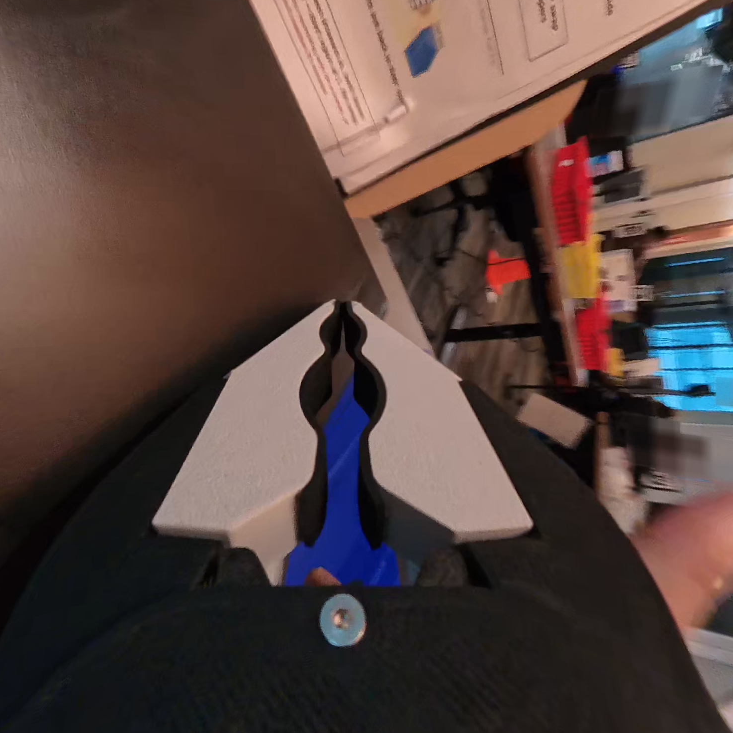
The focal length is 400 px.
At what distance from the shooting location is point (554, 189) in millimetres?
1554

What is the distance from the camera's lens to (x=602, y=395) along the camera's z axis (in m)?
3.56

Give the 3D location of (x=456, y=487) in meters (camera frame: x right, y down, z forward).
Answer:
(0.015, 0.020, 0.073)

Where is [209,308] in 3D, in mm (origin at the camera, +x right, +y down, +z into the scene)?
(-44, -17, 108)

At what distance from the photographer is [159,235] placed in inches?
3.78

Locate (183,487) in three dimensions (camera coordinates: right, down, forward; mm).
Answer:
(-32, 20, 70)

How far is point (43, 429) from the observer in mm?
76

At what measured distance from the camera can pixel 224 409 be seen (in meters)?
0.09

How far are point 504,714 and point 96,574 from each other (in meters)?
0.06

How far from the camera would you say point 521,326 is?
2.40m

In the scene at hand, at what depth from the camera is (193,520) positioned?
6.5 centimetres

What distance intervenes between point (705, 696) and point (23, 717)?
7.6 cm

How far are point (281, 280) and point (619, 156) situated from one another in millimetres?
2180

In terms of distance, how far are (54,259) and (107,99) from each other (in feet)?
0.14

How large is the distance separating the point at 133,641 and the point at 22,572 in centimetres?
4.4

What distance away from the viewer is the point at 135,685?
0.149 ft

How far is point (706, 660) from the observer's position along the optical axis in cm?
549.5
